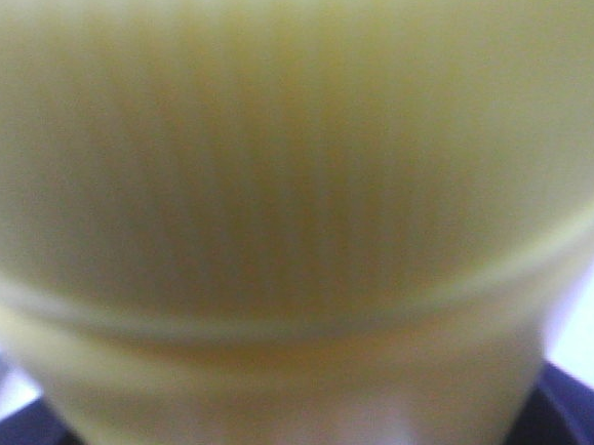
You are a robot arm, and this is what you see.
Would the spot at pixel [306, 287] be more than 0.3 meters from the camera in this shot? No
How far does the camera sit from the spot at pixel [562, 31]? 0.151 meters
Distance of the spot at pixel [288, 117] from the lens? 0.144 meters
